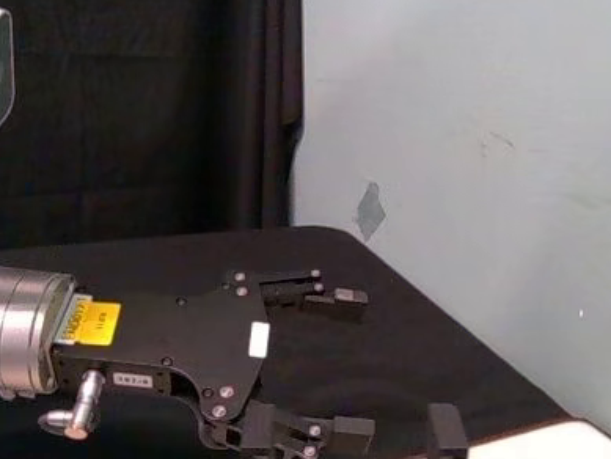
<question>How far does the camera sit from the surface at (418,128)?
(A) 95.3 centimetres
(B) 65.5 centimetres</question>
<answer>(B) 65.5 centimetres</answer>
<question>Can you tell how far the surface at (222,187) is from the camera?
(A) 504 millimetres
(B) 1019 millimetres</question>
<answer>(B) 1019 millimetres</answer>
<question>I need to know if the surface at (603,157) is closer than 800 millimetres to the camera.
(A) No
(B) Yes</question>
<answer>(B) Yes</answer>
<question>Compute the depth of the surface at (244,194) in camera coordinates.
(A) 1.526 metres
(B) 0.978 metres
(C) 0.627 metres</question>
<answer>(B) 0.978 metres</answer>
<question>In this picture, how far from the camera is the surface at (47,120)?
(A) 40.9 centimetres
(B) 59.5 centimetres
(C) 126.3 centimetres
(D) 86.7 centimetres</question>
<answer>(D) 86.7 centimetres</answer>
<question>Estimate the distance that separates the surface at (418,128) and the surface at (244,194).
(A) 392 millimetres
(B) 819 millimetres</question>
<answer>(A) 392 millimetres</answer>
